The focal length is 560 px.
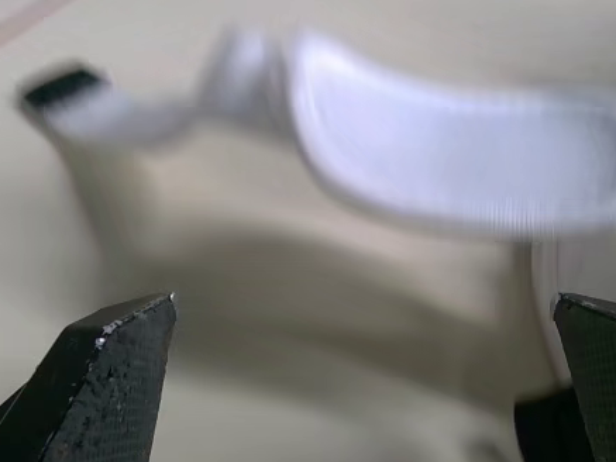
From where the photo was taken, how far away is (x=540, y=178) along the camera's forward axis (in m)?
0.110

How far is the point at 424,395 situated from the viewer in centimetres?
12.9

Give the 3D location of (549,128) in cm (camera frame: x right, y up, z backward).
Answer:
(5.3, 2.2, -12.0)

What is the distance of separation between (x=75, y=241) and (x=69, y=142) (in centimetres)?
4.0

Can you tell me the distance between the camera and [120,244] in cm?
14.9

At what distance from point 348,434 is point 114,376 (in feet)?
0.213

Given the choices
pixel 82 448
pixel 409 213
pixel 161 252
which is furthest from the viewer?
pixel 161 252

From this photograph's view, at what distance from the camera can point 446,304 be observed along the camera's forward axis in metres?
0.148

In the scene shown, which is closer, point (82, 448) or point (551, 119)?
point (82, 448)

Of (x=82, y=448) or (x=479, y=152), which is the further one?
(x=479, y=152)

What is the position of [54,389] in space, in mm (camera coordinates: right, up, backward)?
(-30, -19, -63)

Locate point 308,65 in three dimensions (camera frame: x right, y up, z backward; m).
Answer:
(0.000, 0.034, -0.115)

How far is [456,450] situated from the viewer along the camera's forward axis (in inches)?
4.78

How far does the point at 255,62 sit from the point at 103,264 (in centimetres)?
6.5

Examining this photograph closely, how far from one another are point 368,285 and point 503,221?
5.3 centimetres

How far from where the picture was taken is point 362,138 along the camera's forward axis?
112mm

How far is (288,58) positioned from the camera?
11.7 cm

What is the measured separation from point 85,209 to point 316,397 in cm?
8.4

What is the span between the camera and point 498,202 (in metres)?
0.105

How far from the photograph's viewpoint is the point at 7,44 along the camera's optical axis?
0.665 ft

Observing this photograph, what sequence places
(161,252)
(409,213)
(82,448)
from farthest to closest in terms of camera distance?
(161,252), (409,213), (82,448)

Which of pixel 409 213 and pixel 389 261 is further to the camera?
pixel 389 261

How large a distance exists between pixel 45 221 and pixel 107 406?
0.319ft
